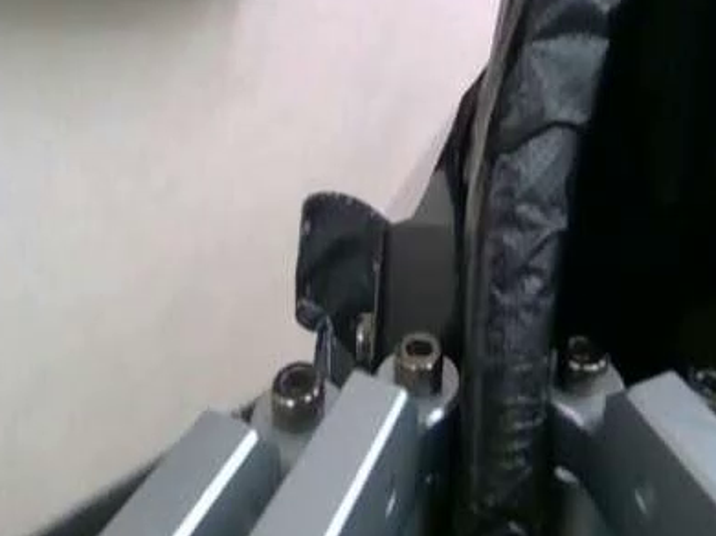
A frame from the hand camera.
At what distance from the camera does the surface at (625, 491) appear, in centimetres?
I'd estimate 8.1 cm.
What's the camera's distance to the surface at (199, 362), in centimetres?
Roughly 56.4 cm from the viewpoint.
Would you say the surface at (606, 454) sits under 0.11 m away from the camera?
yep
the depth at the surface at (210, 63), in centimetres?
Its depth is about 41.1 cm.
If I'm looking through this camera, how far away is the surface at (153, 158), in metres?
Roughly 0.415 m from the viewpoint.
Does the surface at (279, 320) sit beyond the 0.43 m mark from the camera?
yep
